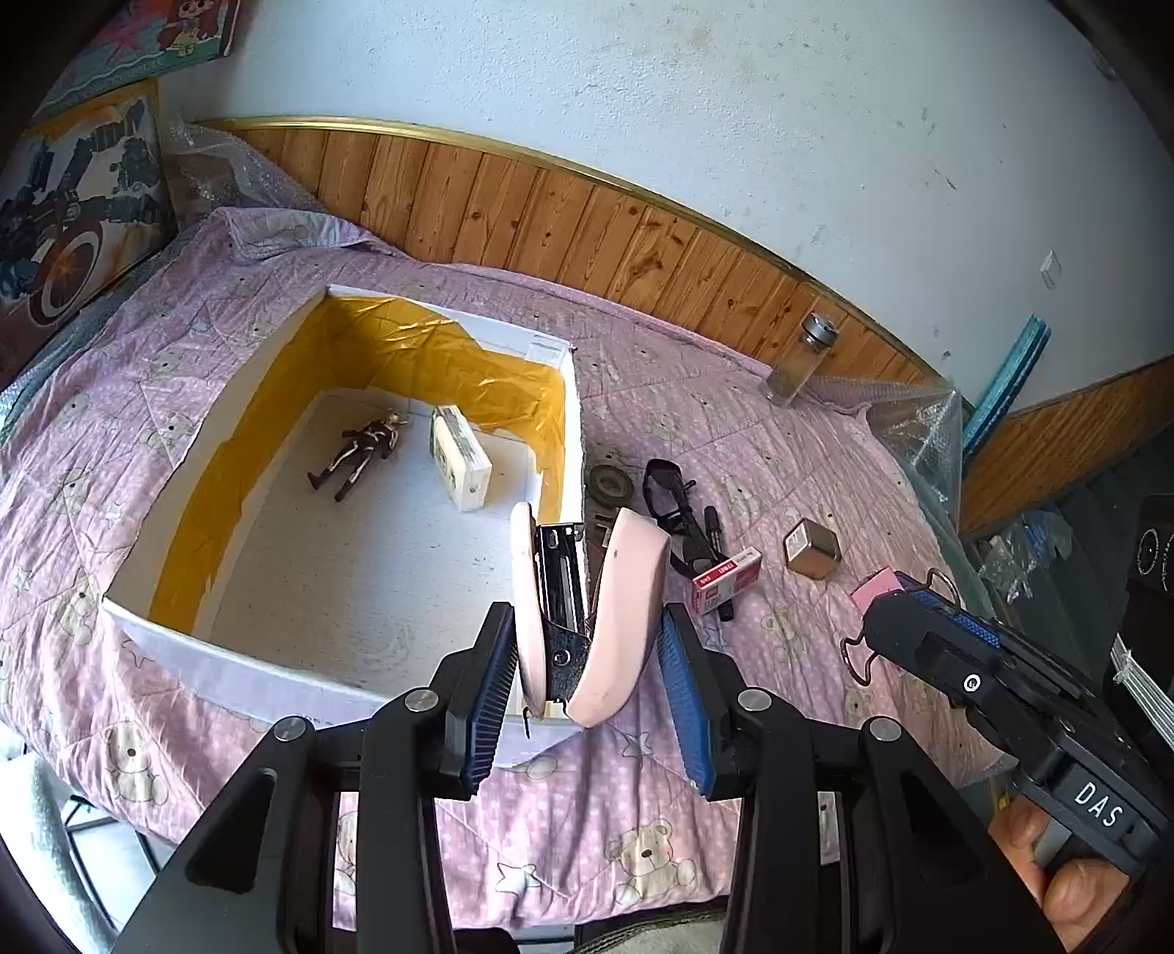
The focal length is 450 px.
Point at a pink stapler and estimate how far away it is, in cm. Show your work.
Pixel: (580, 657)
Endpoints: (515, 612), (657, 620)
Span in the image = √((657 − 515)² + (620 − 612)²) = 142 px
True span ≈ 3.5 cm
Distance = focal length × true span ÷ span in the image = 450 × 3.5 ÷ 142 = 11.1 cm
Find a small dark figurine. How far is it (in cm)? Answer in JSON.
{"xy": [381, 435], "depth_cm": 36.4}
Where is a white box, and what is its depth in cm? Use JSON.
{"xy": [332, 607], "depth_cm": 26.6}
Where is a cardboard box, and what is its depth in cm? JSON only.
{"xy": [719, 584], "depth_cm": 36.7}
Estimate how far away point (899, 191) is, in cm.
54.0
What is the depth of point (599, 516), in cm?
40.6
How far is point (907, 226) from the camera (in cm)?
59.0
